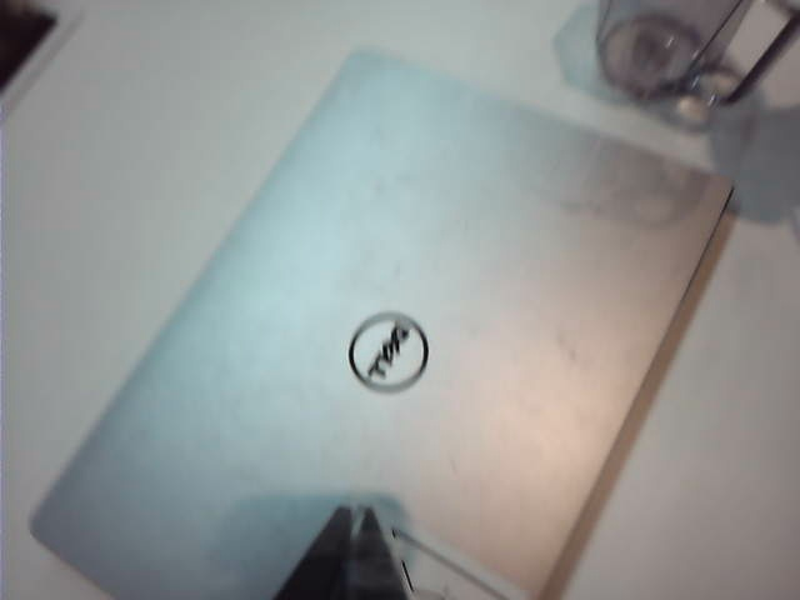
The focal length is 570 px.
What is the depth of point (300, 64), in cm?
36.8
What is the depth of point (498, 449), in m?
0.263
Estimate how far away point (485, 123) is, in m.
0.316
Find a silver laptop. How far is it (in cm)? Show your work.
Pixel: (418, 336)
Endpoints: (196, 282), (598, 473)
Size in the image = sqrt((598 - 196)^2 + (473 - 282)^2) = 445 px
Actual size: about 22.3 cm
Distance = focal length * actual size / size in the image = 570 * 22.3 / 445 = 28.6 cm
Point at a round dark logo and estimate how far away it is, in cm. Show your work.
Pixel: (390, 344)
Endpoints: (349, 352), (428, 352)
Size in the image = 428 - 349 = 79 px
Actual size: about 4.0 cm
Distance = focal length * actual size / size in the image = 570 * 4.0 / 79 = 28.9 cm
